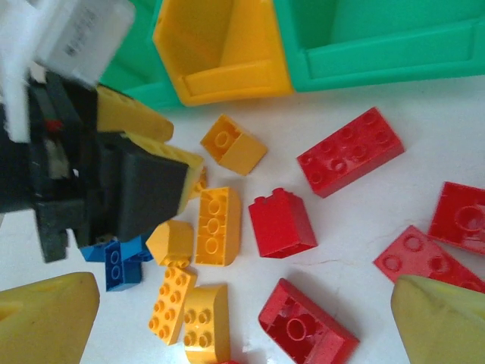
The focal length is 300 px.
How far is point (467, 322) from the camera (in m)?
0.065
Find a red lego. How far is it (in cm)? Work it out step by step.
Pixel: (366, 143)
Edges: (307, 178), (391, 128)
Size in pixels = sqrt((391 - 307)^2 + (178 - 128)^2) = 98 px
True size ≈ 6.1 cm
Distance = focal length * true size / size in pixels = 300 * 6.1 / 98 = 18.7 cm
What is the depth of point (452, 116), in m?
0.184
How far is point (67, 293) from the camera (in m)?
0.080
